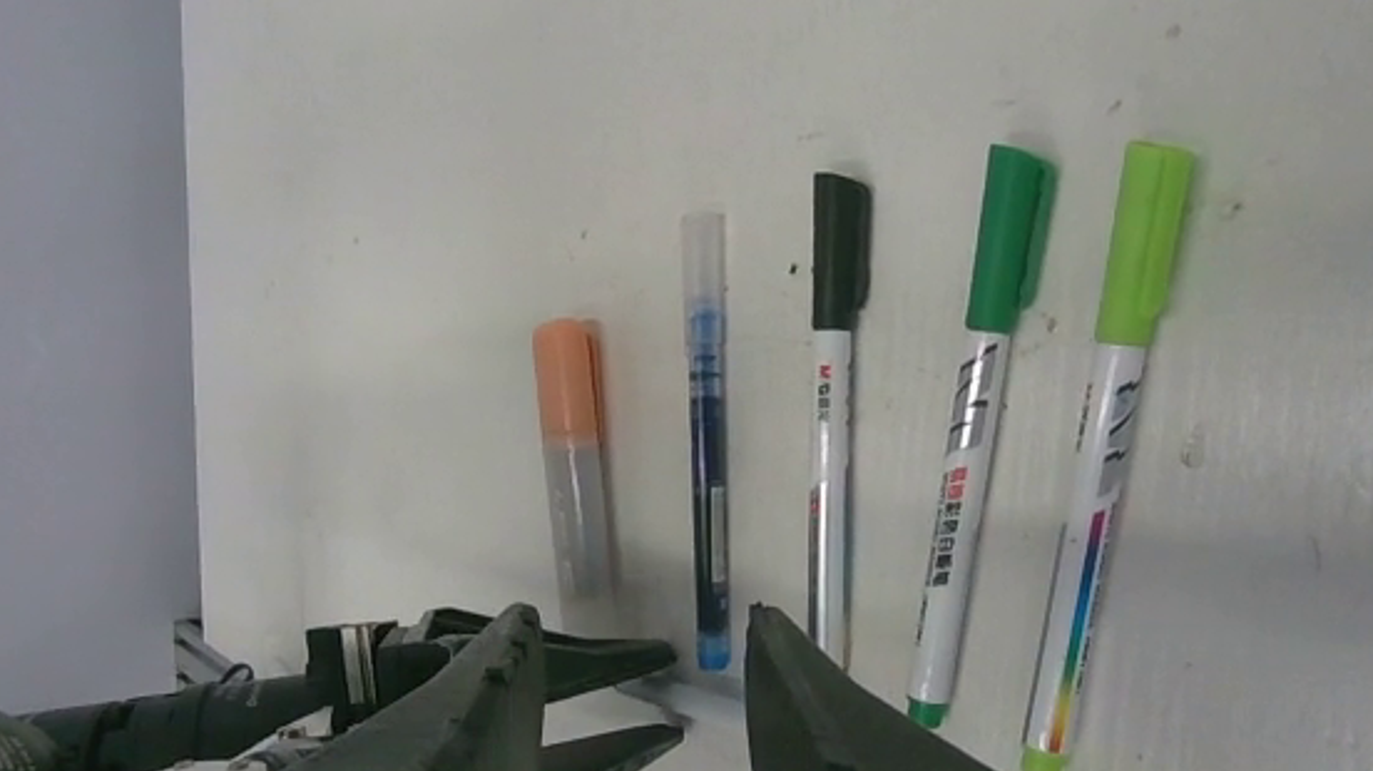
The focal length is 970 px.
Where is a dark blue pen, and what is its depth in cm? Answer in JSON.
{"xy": [705, 230], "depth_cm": 29.5}
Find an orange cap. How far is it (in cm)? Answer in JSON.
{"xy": [565, 344], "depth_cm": 33.6}
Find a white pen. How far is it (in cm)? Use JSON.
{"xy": [841, 205], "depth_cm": 25.2}
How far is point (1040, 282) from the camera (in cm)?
22.1
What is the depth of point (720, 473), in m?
0.300
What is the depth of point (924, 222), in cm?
24.3
